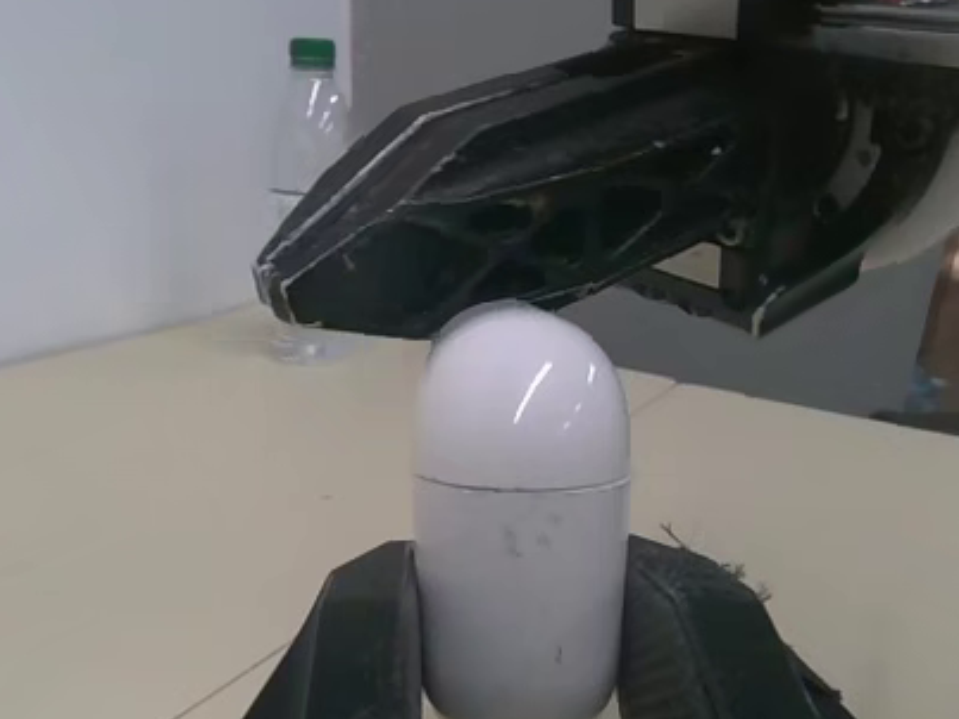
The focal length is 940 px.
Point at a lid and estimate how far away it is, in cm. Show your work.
Pixel: (522, 398)
Opposite edges: (420, 397), (624, 397)
Size in pixels = 624 - 420 = 204 px
Actual size: about 1.9 cm
Depth = focal length * actual size / size in pixels = 940 * 1.9 / 204 = 8.8 cm
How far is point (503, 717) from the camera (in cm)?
8.5
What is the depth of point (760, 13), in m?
0.121
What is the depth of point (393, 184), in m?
0.101
